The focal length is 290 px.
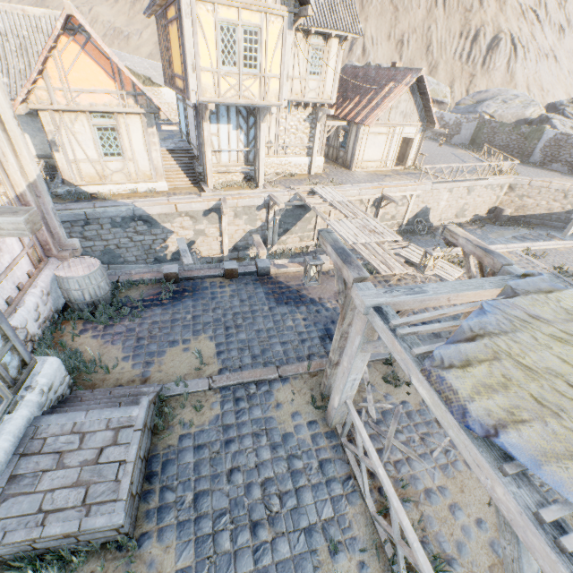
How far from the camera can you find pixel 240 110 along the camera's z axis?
1387 cm

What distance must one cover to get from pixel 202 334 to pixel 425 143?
119 feet

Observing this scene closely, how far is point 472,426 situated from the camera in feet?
7.52

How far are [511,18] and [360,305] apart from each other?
81872 millimetres

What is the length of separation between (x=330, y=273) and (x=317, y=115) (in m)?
12.0

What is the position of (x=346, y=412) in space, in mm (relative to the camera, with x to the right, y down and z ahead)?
(1072, 2231, 5082)

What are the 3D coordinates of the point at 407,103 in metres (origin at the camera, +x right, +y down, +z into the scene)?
(8.03, -12.11, 18.95)

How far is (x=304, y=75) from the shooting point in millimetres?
15094

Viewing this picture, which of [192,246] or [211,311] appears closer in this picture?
[211,311]

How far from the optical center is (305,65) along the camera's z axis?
14.9 m

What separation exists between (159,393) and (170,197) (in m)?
10.5

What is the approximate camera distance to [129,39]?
221 feet

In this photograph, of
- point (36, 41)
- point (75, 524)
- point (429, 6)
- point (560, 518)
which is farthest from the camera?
point (429, 6)

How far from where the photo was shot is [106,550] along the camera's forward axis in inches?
148

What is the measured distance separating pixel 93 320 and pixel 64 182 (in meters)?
9.27

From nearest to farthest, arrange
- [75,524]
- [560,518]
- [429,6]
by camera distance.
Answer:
[560,518], [75,524], [429,6]

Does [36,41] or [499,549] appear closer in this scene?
[499,549]

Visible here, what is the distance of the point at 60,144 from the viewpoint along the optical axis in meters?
11.2

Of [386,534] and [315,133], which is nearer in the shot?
[386,534]

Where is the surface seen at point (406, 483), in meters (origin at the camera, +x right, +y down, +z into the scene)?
(1.91, 3.14, 4.58)

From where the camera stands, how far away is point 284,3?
10.5 m

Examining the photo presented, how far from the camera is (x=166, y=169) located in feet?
48.6

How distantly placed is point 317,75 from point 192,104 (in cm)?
693
